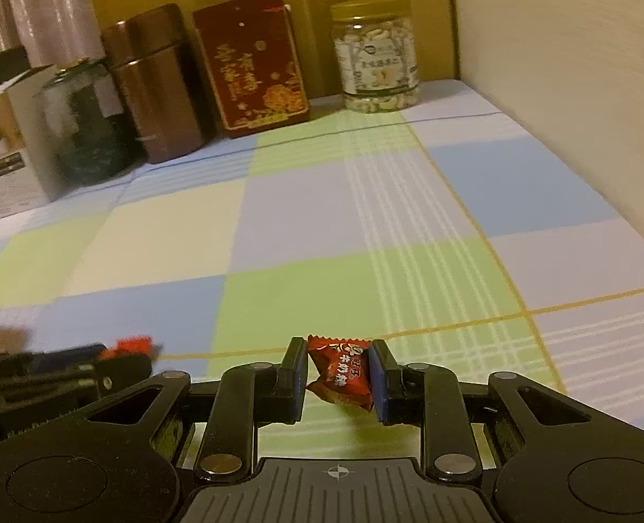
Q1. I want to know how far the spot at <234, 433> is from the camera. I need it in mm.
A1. Approx. 67 millimetres

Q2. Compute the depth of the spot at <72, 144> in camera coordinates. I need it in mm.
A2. Approx. 444 millimetres

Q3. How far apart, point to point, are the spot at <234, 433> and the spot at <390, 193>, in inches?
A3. Approx. 10.6 inches

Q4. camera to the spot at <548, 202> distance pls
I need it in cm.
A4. Approx. 26.4 centimetres

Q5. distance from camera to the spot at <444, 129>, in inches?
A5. Approx. 15.4 inches

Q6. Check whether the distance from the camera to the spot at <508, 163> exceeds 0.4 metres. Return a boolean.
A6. False

